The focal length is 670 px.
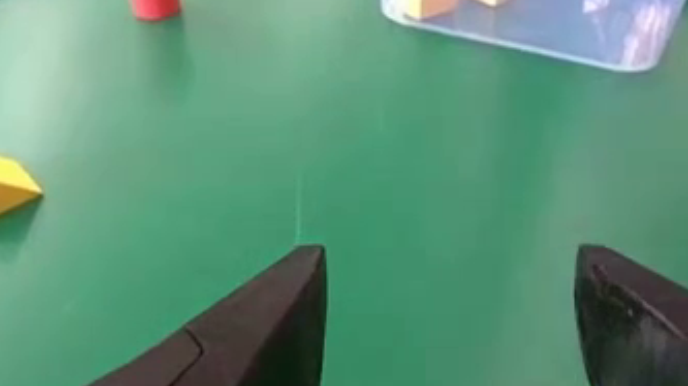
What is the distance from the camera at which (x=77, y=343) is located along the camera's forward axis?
25.1 centimetres

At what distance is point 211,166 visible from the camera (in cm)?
32.3

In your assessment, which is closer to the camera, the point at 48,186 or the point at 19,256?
the point at 19,256

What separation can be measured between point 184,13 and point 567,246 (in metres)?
0.293

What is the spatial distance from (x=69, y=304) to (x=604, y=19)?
0.303 m

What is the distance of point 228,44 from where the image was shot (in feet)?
1.347

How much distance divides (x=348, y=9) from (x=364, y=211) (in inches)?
7.68

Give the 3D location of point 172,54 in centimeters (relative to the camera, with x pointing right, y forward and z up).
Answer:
(-10.0, 40.1, 8.2)

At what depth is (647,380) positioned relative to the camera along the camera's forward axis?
0.080 meters

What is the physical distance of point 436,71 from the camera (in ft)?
1.252

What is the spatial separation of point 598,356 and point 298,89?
29.5 centimetres

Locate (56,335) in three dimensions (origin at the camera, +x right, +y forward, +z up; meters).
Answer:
(-0.103, 0.253, -0.051)

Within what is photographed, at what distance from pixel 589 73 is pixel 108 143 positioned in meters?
0.266

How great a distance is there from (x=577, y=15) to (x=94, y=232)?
0.275 metres

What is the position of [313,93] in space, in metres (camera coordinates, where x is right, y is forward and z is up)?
(-0.016, 0.368, 0.055)

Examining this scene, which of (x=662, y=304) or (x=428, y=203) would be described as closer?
(x=662, y=304)

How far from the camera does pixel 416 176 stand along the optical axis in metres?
0.314

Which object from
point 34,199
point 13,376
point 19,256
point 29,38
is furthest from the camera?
point 29,38

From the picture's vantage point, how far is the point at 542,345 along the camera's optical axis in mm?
242

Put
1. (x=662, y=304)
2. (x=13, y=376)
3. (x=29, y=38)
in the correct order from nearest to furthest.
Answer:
(x=662, y=304)
(x=13, y=376)
(x=29, y=38)

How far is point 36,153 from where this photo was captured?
333 mm

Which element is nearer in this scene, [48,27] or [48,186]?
[48,186]

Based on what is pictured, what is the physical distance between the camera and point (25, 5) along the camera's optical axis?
45.4cm
